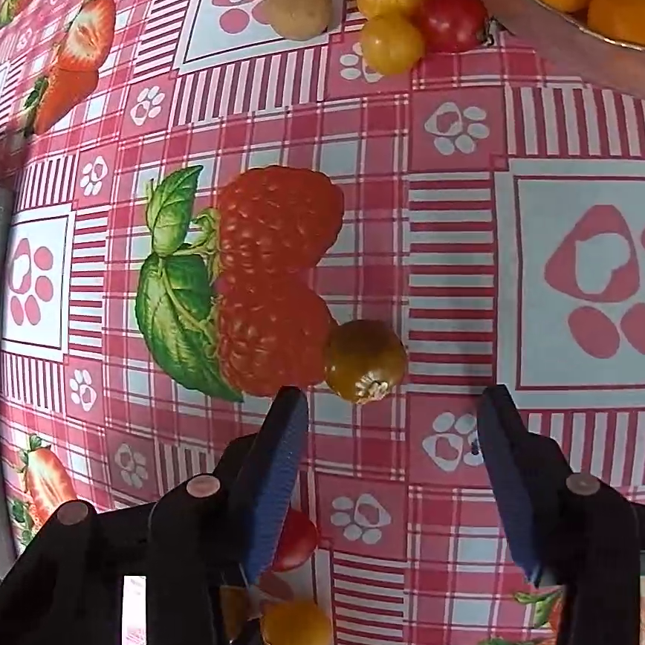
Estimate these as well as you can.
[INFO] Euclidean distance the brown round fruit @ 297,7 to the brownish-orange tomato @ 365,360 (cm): 11.6
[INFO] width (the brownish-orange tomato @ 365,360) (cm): 2.2
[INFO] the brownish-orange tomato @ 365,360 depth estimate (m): 0.116
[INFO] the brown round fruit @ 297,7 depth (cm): 13.1
